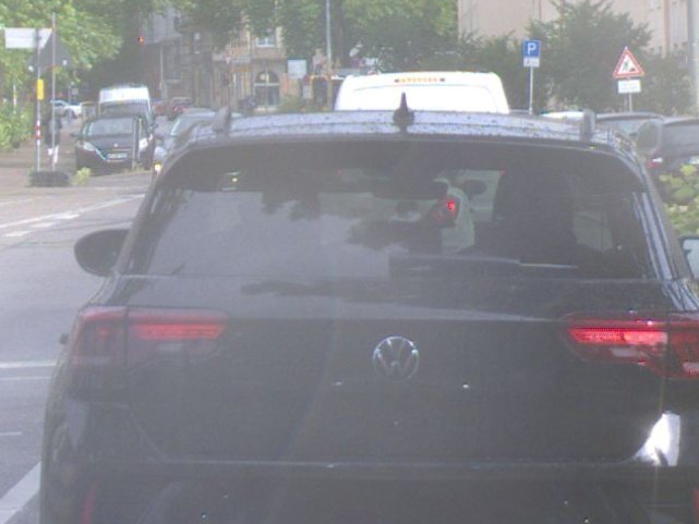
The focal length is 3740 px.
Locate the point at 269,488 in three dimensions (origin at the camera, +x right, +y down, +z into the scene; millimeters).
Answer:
(-186, 523, 8719)

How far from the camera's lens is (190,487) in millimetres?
8652

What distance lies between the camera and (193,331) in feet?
28.5

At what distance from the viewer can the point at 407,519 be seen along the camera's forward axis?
8569mm

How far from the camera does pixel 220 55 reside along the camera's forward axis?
28.9 feet

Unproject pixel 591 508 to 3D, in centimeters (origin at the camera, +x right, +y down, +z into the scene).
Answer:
(56, 56, 863)

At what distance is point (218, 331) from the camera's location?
868cm

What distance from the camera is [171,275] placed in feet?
28.8

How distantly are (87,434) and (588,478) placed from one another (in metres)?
1.17

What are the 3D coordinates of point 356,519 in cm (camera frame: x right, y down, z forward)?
(1, 59, 857)

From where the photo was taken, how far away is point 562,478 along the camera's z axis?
867cm

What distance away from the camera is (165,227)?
866cm

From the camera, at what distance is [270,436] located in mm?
8735
